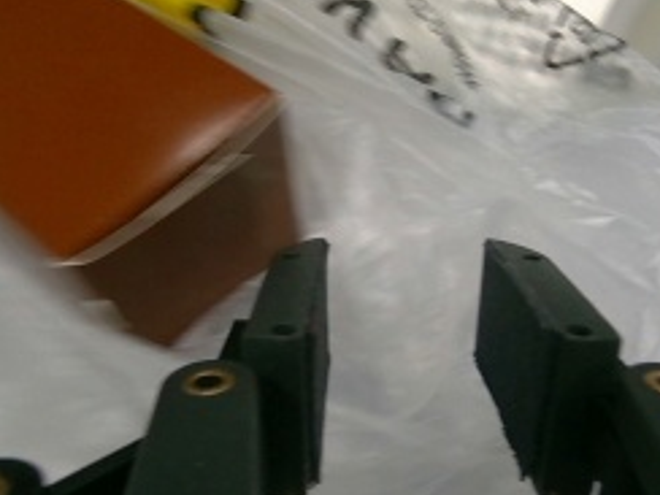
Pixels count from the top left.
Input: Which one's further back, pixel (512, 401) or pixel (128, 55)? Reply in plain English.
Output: Comparing pixel (512, 401) with pixel (128, 55), the object at greater depth is pixel (128, 55).
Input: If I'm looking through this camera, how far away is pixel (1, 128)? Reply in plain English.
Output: The z-distance from the camera to pixel (1, 128) is 112 mm.
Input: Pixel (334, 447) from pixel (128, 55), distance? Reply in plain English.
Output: The 3D distance between pixel (334, 447) and pixel (128, 55) comes to 87 mm.
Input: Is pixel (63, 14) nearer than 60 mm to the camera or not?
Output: no
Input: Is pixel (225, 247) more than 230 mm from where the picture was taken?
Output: no
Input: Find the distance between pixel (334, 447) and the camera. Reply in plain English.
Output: Relative to the camera, pixel (334, 447) sits at a depth of 112 mm.
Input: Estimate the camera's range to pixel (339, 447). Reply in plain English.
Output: Pixel (339, 447) is at a depth of 112 mm.
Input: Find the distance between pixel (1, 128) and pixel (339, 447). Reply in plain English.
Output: Going straight from pixel (1, 128) to pixel (339, 447) covers 87 mm.
